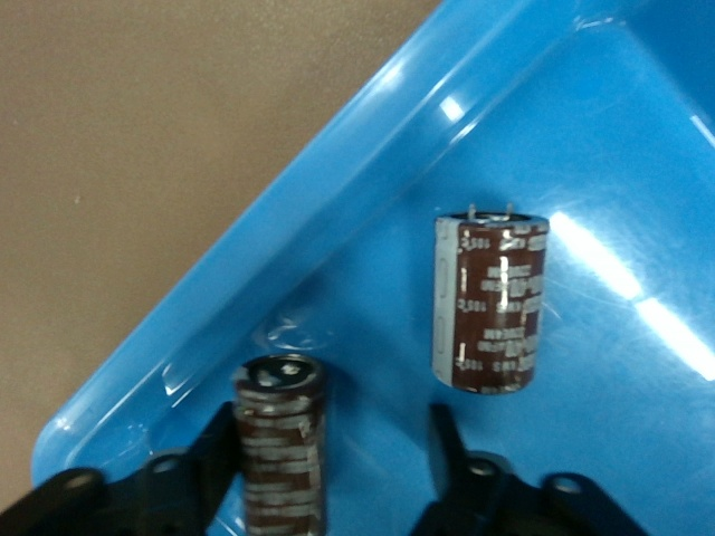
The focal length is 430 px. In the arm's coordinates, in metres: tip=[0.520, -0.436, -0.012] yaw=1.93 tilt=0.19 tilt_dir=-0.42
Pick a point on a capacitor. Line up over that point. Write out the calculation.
Capacitor: at (489, 254)
Spot straight below the gripper: (333, 436)
Gap right in the image: about 0.048 m
Gap up in the image: about 0.078 m
Image right, in the arm's axes = (cos(yaw), sin(yaw)) = (cos(1.93), sin(1.93)) = (-0.352, 0.936)
Image up, in the arm's axes = (-sin(yaw), cos(yaw)) = (-0.936, -0.352)
Move = gap right * image right + gap up * image up = 0.048 * (-0.352, 0.936) + 0.078 * (-0.936, -0.352) = (-0.090, 0.017) m
New position = tip + move = (0.520, -0.436) + (-0.090, 0.017) = (0.430, -0.419) m
Distance to move = sqrt((-0.090)^2 + 0.017^2) = 0.092 m
Lined up before the move (within 0.02 m)? 0.092 >= 0.02, so no
